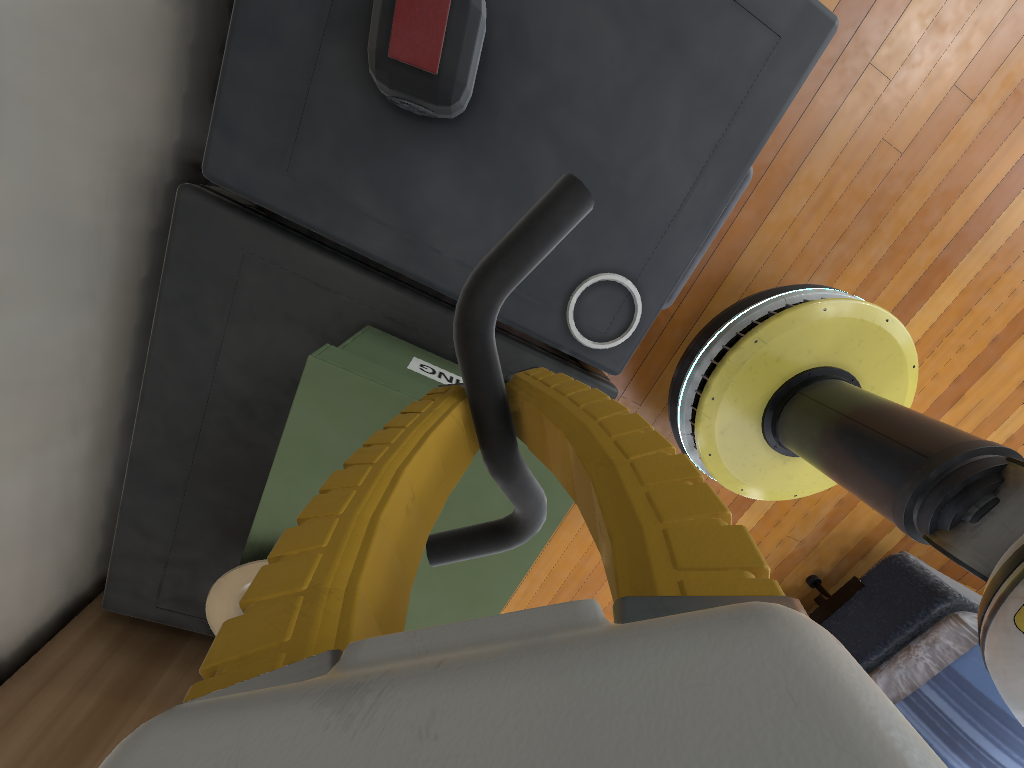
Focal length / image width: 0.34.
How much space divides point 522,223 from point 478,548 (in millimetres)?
151

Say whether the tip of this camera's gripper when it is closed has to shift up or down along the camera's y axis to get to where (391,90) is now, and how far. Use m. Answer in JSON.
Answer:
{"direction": "up", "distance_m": 0.200}

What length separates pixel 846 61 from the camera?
772 mm

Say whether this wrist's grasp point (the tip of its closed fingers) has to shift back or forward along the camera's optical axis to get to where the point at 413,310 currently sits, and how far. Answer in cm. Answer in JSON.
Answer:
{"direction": "forward", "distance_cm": 17.4}

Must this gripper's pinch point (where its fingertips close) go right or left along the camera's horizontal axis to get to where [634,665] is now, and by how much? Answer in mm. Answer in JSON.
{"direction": "right", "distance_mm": 21}

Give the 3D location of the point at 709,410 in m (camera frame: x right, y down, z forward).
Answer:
(0.389, 0.052, 0.748)

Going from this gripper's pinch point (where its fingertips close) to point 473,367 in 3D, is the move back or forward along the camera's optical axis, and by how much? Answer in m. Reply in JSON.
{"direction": "back", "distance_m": 0.025}

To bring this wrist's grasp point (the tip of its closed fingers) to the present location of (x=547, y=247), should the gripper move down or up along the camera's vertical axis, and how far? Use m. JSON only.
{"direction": "up", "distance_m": 0.060}

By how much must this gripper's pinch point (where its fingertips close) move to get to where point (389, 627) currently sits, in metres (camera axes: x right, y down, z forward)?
(-0.019, 0.042, -0.085)

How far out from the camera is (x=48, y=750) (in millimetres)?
360

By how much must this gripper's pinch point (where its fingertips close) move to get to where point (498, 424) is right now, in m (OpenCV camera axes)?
(0.002, 0.006, -0.017)

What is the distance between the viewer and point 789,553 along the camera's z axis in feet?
4.159

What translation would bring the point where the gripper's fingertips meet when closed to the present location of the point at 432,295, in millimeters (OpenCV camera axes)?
(-68, -94, 192)

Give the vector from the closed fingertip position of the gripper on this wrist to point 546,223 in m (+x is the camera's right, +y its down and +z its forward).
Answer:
(0.020, -0.067, -0.035)

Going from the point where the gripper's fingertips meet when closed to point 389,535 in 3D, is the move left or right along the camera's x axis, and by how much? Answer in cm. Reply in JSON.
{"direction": "left", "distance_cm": 2.3}

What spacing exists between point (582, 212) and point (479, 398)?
3.06 inches

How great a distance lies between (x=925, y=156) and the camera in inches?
33.28

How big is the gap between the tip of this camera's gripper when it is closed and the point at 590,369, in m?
0.255

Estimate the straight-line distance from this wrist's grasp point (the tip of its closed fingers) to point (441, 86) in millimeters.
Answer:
213
